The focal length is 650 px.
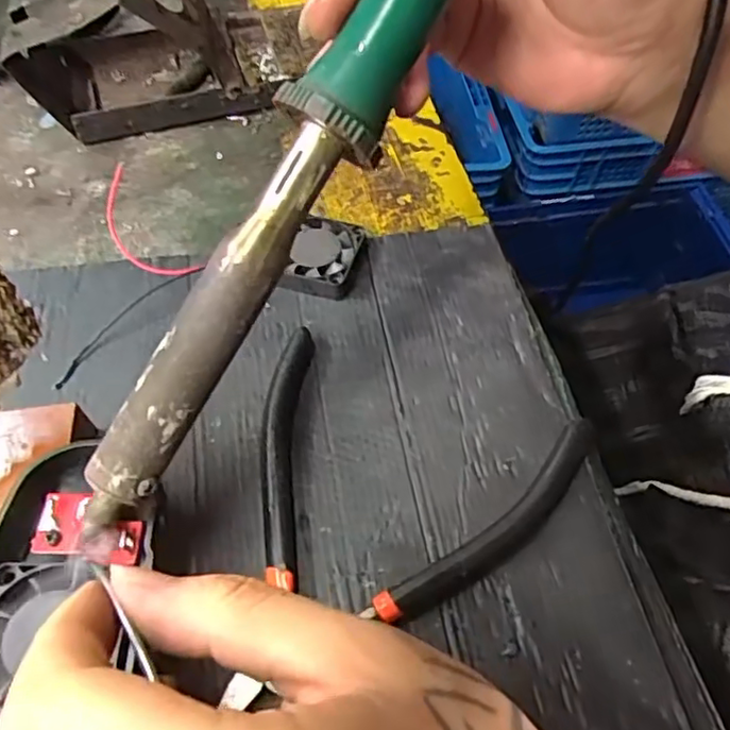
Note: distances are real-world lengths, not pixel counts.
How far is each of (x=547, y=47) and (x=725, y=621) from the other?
0.28m

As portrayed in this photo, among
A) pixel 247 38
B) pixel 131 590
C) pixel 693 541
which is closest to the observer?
pixel 131 590

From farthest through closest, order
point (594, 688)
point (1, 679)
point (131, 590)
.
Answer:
point (594, 688) → point (1, 679) → point (131, 590)

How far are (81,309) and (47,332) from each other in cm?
1.7

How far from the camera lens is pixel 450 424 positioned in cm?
26.2

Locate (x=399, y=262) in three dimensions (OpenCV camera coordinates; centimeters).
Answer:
(1.6, -4.8, 30.7)

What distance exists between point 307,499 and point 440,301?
10.7 cm

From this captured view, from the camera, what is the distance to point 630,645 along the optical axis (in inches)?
8.47

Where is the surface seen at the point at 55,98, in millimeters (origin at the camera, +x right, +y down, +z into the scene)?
(-162, -140, 344)

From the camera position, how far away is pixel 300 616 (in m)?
0.15

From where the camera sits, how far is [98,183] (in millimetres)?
343

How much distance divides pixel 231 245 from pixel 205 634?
0.332ft

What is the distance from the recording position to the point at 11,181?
13.62 inches

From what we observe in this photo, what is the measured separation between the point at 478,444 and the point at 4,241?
247 millimetres

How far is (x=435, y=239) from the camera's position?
1.038ft

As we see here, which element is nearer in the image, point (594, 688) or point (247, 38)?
point (594, 688)

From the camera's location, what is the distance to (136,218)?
33.1 cm

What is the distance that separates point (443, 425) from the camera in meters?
0.26

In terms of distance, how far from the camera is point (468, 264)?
1.002 ft

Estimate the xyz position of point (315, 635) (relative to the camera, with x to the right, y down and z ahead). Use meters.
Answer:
(-0.011, 0.059, 0.143)

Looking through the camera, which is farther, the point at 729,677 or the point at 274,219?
the point at 729,677

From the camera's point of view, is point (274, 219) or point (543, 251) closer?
point (274, 219)

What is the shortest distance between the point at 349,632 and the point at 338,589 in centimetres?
8.5
